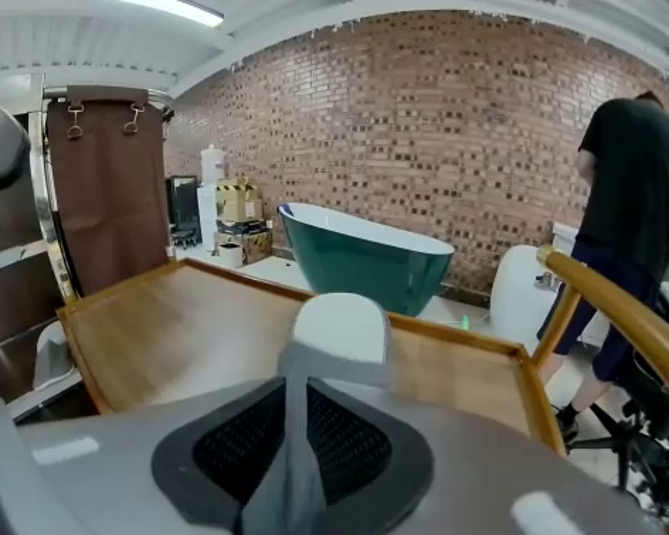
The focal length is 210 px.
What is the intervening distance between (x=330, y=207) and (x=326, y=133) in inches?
27.34

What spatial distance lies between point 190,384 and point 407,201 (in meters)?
1.89

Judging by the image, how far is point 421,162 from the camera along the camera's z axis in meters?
1.62

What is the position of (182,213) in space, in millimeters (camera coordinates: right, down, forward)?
(-2254, -856, 2660)

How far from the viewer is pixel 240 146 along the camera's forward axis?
7.250ft

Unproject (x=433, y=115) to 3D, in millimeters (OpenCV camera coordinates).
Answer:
(809, -1180, 1457)

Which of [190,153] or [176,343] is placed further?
[190,153]

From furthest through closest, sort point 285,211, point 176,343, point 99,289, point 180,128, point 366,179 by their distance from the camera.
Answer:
point 180,128
point 366,179
point 285,211
point 99,289
point 176,343

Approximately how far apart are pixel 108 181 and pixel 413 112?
1962mm

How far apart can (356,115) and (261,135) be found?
3.518 ft

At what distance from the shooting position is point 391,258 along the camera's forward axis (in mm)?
1292

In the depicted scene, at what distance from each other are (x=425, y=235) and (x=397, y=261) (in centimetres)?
67.7

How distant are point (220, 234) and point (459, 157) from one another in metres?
2.49

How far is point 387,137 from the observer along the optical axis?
1.65 metres

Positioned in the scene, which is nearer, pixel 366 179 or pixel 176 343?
pixel 176 343

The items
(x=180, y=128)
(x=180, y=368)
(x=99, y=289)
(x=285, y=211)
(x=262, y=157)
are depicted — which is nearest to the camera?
(x=180, y=368)

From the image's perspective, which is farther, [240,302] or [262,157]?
[262,157]

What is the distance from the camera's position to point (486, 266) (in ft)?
5.46

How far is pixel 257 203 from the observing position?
7.128 feet

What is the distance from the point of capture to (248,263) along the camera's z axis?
215.2 centimetres

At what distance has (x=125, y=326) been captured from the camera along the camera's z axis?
0.678ft

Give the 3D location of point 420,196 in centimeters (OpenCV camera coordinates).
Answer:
(71.3, -58.3, 170.7)

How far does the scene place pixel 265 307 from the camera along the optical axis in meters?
0.30
